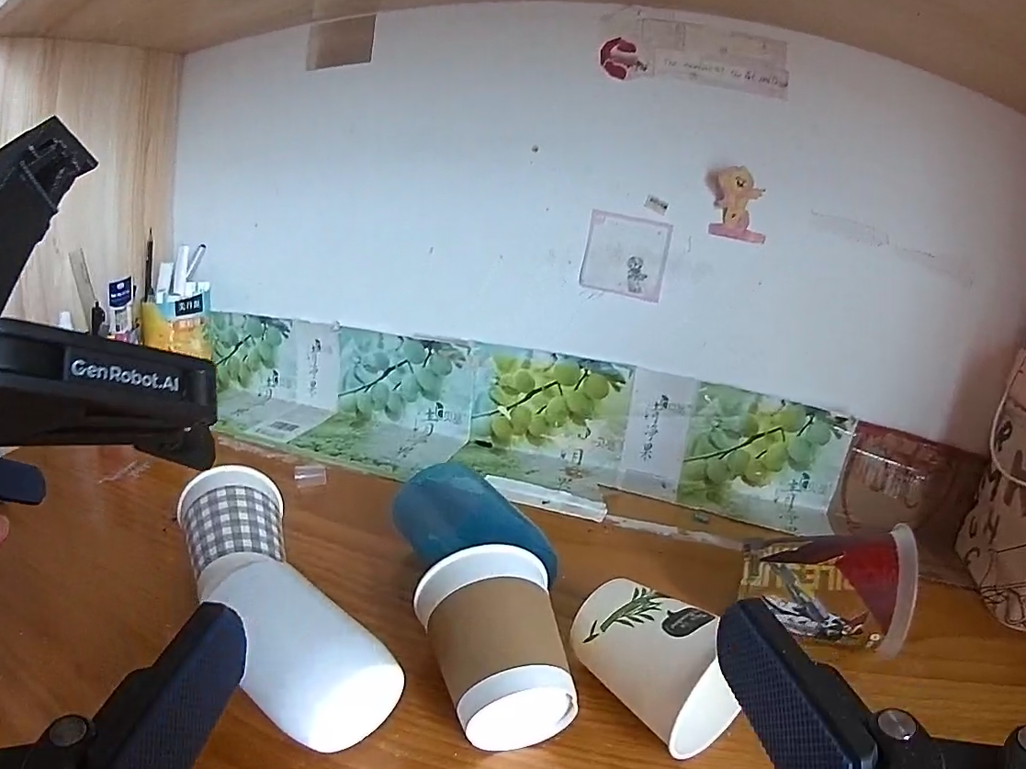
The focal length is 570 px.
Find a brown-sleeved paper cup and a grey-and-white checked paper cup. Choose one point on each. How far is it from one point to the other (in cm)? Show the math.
Brown-sleeved paper cup: pixel (482, 602), depth ≈ 25.3 cm
Grey-and-white checked paper cup: pixel (232, 506), depth ≈ 30.2 cm
Gap across the image ≈ 14.8 cm
Depth gap = 30.2 - 25.3 = 4.9 cm
Straight-line distance = sqrt(gap across the image^2 + depth gap^2) = sqrt(14.8^2 + 4.9^2) = 15.6 cm
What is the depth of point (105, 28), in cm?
35.9
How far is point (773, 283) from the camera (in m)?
0.425
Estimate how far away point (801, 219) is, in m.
0.397
